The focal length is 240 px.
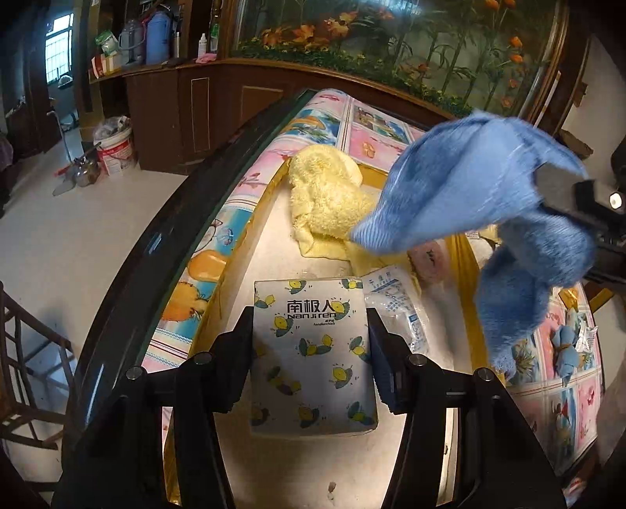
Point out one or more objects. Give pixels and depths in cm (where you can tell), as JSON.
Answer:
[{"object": "white tissue pack", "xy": [313, 352], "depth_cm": 9.8}, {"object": "yellow-rimmed tray", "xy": [254, 219], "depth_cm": 16.5}, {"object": "yellow towel", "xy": [325, 195], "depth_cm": 17.0}, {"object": "white sachet", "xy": [395, 297]}, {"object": "small blue cloth", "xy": [565, 348]}]

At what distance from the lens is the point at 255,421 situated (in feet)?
0.268

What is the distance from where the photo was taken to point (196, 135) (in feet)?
3.920

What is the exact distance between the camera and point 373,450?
11.2 cm

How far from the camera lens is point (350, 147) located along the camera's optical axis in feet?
1.095

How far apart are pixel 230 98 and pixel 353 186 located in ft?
4.271

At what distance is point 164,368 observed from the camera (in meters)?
0.119

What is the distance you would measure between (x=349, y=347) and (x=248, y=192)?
0.181 metres

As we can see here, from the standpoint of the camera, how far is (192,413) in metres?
0.052

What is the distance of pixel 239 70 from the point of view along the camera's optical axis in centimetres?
94.6

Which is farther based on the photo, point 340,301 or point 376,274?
point 376,274

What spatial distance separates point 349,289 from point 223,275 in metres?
0.069

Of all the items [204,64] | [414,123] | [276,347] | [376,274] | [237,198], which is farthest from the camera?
[204,64]

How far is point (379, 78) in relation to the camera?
3.162 feet

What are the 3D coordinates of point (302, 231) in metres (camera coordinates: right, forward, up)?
(-0.006, 0.184, 0.019)

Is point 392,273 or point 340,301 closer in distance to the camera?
point 340,301

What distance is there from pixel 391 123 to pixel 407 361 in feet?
1.822

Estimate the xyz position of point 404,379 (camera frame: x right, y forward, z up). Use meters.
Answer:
(0.033, 0.071, -0.043)
